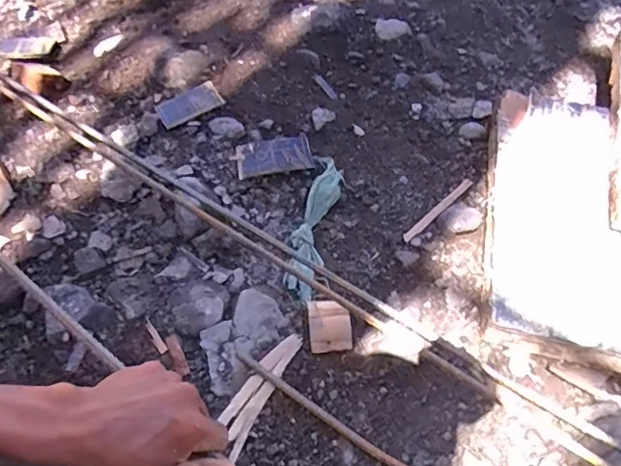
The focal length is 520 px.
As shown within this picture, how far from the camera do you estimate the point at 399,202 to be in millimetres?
842

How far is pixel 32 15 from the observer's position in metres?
1.004

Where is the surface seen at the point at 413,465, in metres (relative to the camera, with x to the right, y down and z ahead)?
(0.118, 0.268, 0.600)

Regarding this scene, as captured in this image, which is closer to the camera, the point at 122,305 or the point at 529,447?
the point at 529,447

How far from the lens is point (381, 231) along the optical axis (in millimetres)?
807

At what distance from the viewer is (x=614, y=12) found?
1173 mm

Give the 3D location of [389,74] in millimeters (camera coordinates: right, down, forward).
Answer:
(152, -304, 993)

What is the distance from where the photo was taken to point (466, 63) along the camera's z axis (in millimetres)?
1025

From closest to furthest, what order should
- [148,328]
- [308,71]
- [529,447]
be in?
[529,447] → [148,328] → [308,71]

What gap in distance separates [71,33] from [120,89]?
7.09 inches

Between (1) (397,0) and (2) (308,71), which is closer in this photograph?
(2) (308,71)

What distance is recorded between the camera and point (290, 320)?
709 mm

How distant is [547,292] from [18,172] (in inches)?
31.55

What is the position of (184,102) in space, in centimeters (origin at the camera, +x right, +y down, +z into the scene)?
(-21.6, -22.3, 88.8)

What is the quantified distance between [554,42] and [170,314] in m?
0.955

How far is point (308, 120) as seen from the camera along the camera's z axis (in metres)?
0.909

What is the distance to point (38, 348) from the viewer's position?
2.180 feet

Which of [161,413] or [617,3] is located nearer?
[161,413]

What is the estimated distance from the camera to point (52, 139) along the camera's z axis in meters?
0.848

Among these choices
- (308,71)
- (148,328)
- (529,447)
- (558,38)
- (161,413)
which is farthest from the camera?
(558,38)

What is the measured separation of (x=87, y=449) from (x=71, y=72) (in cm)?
74.3

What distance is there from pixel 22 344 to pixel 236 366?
27.4 cm

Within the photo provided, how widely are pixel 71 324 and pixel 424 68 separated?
803 mm
